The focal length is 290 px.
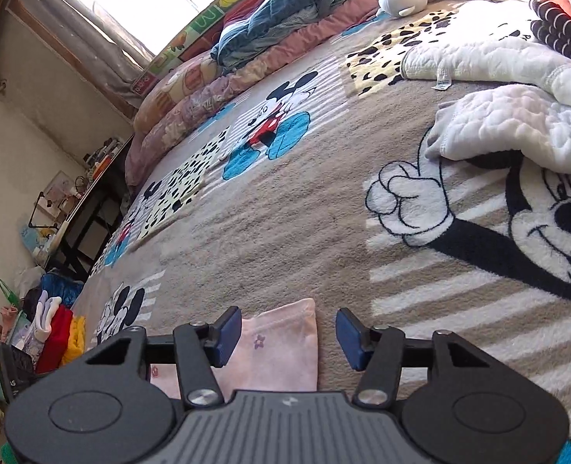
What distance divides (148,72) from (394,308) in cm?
168.7

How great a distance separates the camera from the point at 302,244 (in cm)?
24.4

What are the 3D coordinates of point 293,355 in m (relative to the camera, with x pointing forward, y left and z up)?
(0.183, -0.005, -0.083)

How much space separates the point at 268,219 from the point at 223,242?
68 mm

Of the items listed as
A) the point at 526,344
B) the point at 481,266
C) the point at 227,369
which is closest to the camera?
the point at 526,344

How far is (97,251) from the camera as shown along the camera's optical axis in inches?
72.95

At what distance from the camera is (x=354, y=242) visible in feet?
0.690

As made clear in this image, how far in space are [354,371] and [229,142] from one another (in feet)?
1.852

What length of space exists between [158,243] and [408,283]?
1.516 feet

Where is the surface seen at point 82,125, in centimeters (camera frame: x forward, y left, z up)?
(162.9, 148.6, 79.5)

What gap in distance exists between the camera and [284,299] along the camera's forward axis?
0.722ft

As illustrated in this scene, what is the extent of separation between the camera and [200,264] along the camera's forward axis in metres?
0.338

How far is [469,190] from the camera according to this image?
0.167 metres

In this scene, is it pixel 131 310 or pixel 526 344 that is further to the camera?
pixel 131 310

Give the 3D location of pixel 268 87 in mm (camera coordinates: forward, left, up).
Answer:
(738, 48, 405)

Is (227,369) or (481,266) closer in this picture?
(481,266)

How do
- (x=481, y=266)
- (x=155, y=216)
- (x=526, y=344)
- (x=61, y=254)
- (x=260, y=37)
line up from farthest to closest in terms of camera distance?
(x=61, y=254), (x=260, y=37), (x=155, y=216), (x=481, y=266), (x=526, y=344)

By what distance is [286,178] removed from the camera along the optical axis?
13.00 inches

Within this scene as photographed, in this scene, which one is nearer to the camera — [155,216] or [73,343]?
[73,343]

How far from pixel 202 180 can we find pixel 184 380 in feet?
1.707

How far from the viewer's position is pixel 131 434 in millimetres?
39

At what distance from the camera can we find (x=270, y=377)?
18.1cm

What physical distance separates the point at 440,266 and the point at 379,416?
130 mm
